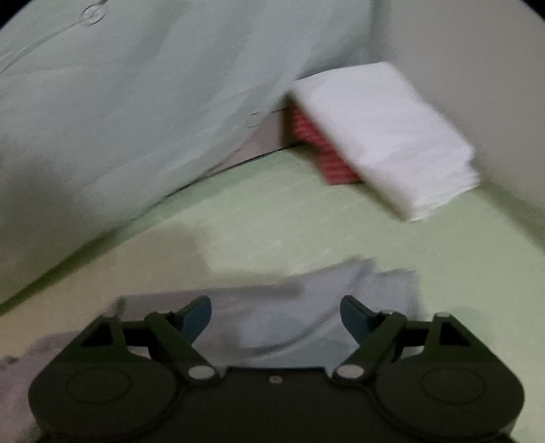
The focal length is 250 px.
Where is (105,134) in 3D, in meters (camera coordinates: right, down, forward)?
(-0.200, -0.118, 0.226)

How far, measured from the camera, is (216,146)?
372 millimetres

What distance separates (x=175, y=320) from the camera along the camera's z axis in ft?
0.314

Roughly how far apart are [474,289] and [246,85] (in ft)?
1.319

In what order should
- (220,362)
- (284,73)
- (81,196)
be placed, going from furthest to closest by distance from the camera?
(284,73)
(81,196)
(220,362)

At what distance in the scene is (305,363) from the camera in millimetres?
186

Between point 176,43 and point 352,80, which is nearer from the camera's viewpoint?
point 176,43

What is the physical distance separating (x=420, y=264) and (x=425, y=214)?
9.7cm

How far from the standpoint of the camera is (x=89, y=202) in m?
0.261

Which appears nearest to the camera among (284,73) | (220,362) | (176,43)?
(220,362)

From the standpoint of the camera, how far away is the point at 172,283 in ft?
0.863

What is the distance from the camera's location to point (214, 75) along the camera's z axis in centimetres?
27.9

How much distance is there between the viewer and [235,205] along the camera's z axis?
1.177 feet

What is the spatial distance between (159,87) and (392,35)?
498 millimetres

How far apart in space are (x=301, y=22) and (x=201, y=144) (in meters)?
0.260

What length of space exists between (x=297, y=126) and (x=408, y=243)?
10.90 inches

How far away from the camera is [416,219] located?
302mm

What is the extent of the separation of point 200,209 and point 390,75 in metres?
0.431

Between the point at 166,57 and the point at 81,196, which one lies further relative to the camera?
the point at 81,196

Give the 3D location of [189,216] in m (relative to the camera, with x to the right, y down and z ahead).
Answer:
(-0.128, -0.030, 0.350)

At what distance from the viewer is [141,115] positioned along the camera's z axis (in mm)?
246

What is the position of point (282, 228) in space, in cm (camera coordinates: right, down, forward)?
(0.5, -1.1, 31.3)

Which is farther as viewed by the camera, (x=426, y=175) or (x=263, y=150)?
(x=263, y=150)
